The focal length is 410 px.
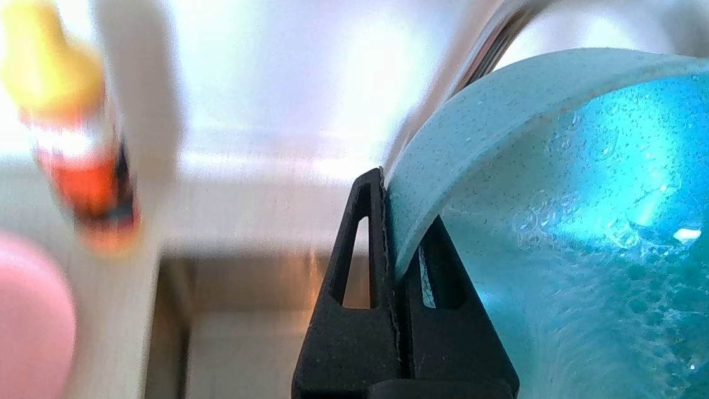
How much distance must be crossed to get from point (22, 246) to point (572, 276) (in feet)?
1.442

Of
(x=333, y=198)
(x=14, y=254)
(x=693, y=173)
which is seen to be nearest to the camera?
(x=693, y=173)

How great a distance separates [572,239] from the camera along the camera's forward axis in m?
0.161

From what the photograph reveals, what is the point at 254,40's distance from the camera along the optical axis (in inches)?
13.66

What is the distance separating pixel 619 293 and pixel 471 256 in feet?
0.180

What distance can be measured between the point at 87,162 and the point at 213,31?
0.143 meters

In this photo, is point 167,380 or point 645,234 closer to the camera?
point 645,234

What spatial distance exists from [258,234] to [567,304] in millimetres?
345

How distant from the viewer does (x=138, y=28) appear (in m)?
0.318

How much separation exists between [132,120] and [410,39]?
10.77 inches

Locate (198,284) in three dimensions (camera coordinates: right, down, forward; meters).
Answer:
(-0.165, 0.090, 0.428)

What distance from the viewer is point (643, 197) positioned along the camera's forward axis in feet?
0.480

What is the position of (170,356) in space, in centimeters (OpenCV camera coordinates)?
(-17.0, 14.5, 37.2)

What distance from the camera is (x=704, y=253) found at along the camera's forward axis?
0.445 ft

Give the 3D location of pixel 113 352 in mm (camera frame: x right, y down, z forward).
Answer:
(-204, 129, 338)

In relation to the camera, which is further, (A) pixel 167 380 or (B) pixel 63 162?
(A) pixel 167 380

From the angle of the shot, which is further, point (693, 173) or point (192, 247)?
point (192, 247)

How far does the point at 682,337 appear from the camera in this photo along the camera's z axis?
5.31 inches

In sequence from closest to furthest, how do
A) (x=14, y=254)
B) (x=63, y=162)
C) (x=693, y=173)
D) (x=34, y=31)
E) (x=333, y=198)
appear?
1. (x=693, y=173)
2. (x=34, y=31)
3. (x=63, y=162)
4. (x=14, y=254)
5. (x=333, y=198)

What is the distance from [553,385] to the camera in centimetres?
14.3

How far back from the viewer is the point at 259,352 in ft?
1.855

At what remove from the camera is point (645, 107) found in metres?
0.130

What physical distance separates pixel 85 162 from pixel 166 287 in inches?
6.36
